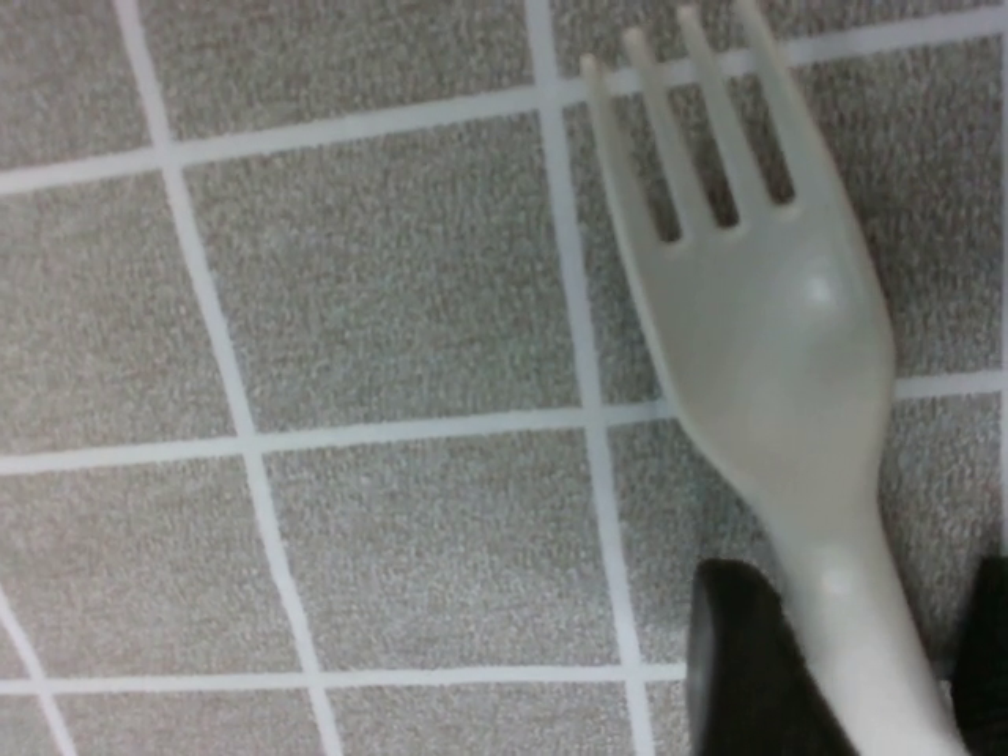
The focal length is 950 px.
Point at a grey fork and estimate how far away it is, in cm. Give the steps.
Pixel: (772, 315)
Opposite edges: (683, 425), (893, 358)
Apparent span = √((893 − 683)² + (425 − 358)²) = 220 px
Actual span ≈ 2.4 cm
Distance from the camera = focal length × actual span / apparent span = 950 × 2.4 / 220 = 10.4 cm
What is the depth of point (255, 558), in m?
0.145
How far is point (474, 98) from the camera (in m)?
0.115
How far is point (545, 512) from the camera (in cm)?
13.3
